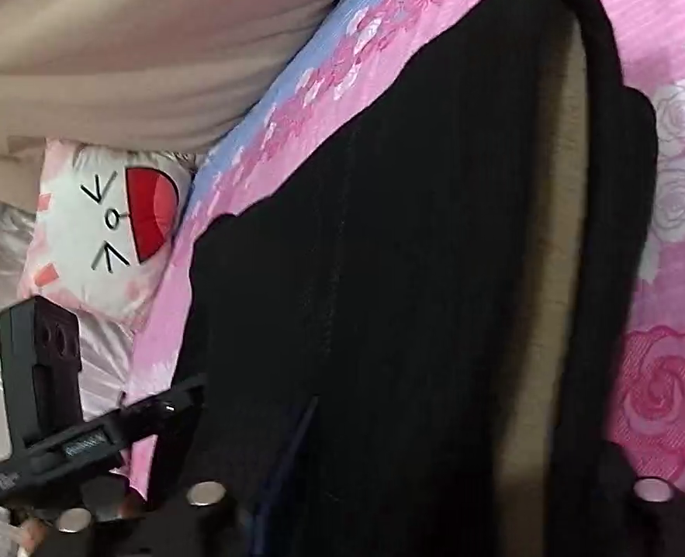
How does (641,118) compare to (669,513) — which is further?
(641,118)

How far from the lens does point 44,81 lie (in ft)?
1.938

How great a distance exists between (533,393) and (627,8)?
0.504ft

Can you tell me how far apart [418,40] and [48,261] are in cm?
85.5

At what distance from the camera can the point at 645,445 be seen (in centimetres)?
9.3

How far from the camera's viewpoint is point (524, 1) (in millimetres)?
93

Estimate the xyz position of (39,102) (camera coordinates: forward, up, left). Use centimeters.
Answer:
(63.7, 27.7, 50.8)

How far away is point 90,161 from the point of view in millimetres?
822

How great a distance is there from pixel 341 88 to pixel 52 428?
0.326m

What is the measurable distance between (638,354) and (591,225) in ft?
0.122

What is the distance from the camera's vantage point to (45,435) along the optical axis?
8.60 inches

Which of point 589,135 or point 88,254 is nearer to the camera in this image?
point 589,135

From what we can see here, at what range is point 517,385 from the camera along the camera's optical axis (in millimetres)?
88

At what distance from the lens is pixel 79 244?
0.842 metres

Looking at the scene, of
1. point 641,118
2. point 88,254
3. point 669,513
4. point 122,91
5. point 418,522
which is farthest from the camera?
point 88,254

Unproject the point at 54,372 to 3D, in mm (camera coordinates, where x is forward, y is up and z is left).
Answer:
(258, -57, 181)

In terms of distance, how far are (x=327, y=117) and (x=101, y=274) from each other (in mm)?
680

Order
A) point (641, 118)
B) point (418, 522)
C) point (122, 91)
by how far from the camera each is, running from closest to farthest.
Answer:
1. point (418, 522)
2. point (641, 118)
3. point (122, 91)

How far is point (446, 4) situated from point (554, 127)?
236 millimetres

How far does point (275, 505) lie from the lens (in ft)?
0.264

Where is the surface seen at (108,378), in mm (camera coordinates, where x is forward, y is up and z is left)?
(1013, -225, 548)

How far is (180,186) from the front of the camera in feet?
2.953
